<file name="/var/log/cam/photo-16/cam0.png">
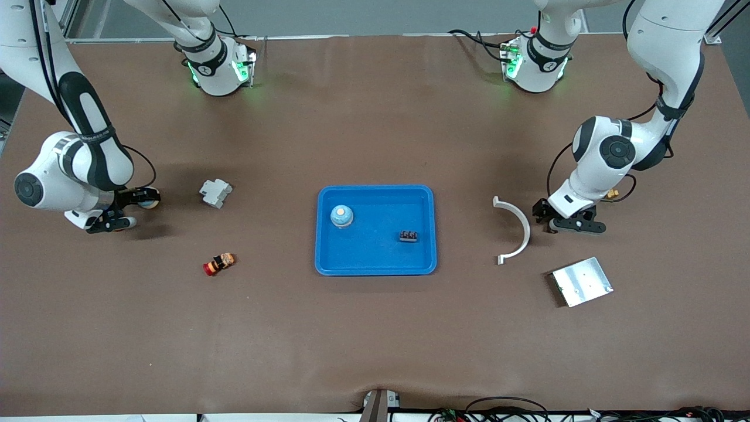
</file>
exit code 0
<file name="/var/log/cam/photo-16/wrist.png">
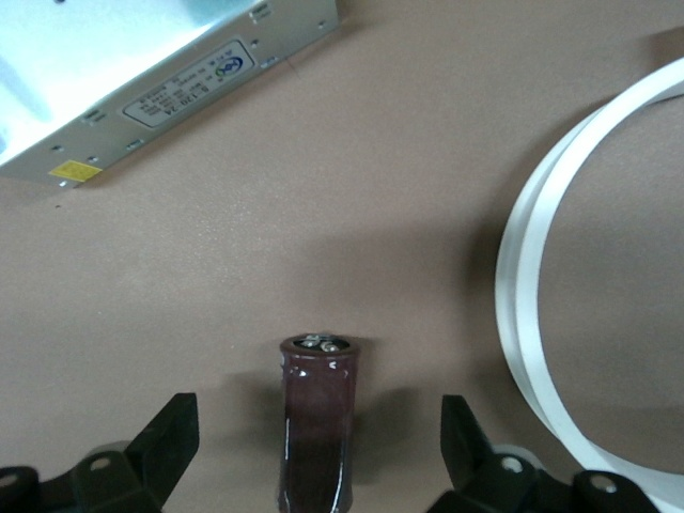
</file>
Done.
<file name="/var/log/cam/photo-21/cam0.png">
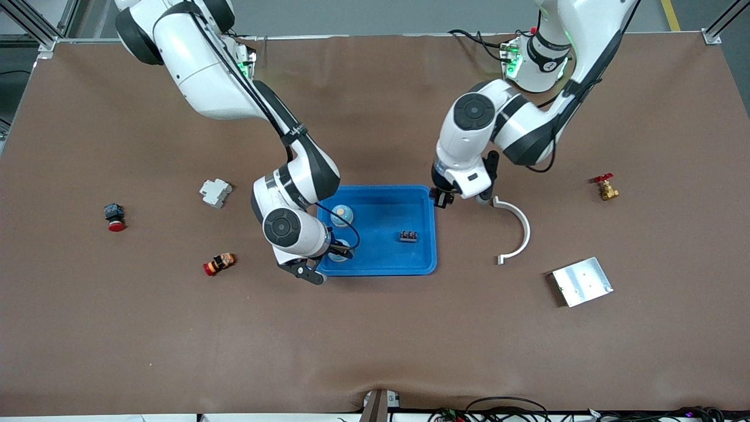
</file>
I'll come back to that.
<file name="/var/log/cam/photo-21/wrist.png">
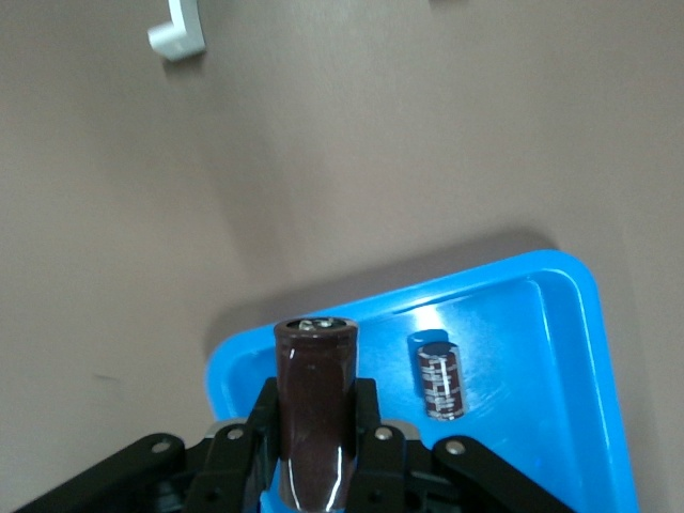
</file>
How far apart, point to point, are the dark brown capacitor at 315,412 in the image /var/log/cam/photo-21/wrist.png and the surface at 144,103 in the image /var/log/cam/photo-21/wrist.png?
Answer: 237 millimeters
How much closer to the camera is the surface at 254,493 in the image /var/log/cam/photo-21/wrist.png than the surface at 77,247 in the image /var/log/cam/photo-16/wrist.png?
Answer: 61 millimeters
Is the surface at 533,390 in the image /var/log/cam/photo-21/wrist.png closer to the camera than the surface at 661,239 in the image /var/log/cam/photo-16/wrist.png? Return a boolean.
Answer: false
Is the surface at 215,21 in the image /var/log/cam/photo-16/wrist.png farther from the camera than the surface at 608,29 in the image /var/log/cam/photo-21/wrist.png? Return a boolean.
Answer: false
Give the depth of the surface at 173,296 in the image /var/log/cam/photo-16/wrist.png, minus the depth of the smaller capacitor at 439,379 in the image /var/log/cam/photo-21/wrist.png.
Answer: -100 millimeters
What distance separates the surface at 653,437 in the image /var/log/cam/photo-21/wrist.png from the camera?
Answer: 316 millimeters
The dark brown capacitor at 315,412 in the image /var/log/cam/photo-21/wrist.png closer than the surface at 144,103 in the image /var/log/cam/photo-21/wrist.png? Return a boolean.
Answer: true
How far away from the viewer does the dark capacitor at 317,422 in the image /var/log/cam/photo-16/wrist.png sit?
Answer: 144 millimeters
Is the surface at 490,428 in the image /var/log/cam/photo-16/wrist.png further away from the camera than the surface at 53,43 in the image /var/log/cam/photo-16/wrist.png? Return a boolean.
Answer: true
